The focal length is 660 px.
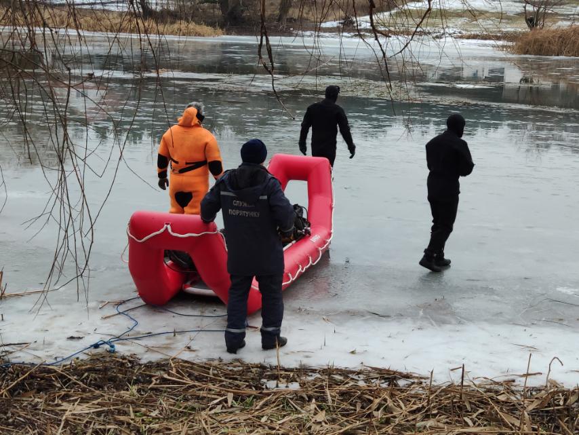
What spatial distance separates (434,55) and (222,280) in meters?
28.0

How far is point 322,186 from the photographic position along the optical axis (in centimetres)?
653

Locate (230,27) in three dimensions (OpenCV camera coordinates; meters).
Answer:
(-0.54, -1.74, 6.04)

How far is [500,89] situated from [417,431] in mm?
17818

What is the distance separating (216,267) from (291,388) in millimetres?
1213

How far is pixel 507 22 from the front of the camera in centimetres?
4872

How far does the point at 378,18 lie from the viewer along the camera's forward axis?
309 centimetres

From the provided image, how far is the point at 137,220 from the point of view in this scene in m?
4.53

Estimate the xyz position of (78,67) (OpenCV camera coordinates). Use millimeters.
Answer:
(-1125, -801, 3529)

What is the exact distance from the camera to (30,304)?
482 centimetres

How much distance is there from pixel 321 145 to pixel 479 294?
3173 mm

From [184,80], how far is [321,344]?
15717 millimetres

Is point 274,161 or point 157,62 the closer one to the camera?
point 157,62

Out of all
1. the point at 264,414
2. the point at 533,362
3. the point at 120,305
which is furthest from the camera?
the point at 120,305

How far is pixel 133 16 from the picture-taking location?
282 centimetres

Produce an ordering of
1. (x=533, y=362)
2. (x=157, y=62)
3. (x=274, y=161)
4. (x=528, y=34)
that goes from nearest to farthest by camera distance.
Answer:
(x=157, y=62), (x=533, y=362), (x=274, y=161), (x=528, y=34)

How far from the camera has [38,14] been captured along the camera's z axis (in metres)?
2.66

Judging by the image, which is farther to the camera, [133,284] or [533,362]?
[133,284]

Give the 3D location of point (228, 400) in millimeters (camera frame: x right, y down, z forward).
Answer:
(-330, 985, 3551)

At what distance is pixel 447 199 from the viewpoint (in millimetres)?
5699

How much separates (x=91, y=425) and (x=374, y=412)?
1428 millimetres

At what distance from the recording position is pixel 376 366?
13.2ft

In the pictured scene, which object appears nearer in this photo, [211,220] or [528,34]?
[211,220]
